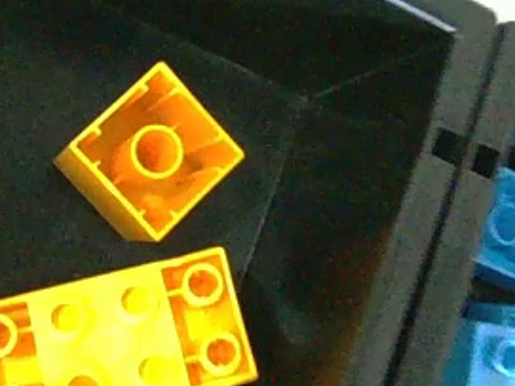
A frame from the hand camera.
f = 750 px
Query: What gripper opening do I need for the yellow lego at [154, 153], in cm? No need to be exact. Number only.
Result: 4
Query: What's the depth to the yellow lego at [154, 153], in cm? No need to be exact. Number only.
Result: 20
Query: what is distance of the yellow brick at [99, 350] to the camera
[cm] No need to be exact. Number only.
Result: 17
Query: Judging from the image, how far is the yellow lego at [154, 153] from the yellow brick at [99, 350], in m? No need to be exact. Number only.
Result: 0.06
